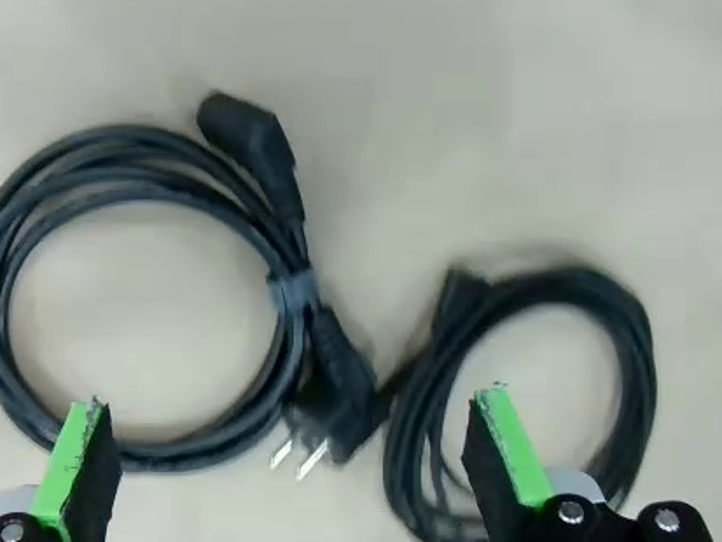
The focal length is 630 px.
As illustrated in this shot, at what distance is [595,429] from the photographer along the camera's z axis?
0.318 m

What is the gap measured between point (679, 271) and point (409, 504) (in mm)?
184

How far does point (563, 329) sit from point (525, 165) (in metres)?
0.083

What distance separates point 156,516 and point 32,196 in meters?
0.159

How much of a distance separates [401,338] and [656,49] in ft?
0.632

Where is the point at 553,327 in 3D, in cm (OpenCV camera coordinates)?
(9.4, 2.8, 29.9)

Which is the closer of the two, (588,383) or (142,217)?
(142,217)

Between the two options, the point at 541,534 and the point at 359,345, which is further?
the point at 359,345

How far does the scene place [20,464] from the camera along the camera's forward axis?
0.844ft

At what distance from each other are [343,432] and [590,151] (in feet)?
0.565

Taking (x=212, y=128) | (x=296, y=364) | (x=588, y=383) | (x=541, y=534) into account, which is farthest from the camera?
(x=588, y=383)

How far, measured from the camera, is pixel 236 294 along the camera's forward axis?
263 mm

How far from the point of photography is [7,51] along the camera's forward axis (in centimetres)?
22.2

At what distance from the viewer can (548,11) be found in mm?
268

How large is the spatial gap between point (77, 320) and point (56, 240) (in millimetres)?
36

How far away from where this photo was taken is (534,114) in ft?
0.905

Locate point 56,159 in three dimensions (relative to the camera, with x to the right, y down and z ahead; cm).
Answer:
(-12.2, -4.5, 23.3)

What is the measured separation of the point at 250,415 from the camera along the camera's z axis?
263 millimetres

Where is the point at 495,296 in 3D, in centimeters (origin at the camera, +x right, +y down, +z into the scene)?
(6.0, 1.1, 27.7)

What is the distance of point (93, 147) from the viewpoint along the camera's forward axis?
9.15 inches

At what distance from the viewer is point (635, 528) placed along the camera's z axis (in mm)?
99

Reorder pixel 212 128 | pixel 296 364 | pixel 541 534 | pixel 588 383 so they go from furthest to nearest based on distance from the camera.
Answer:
pixel 588 383 → pixel 296 364 → pixel 212 128 → pixel 541 534

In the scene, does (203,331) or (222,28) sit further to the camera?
(203,331)
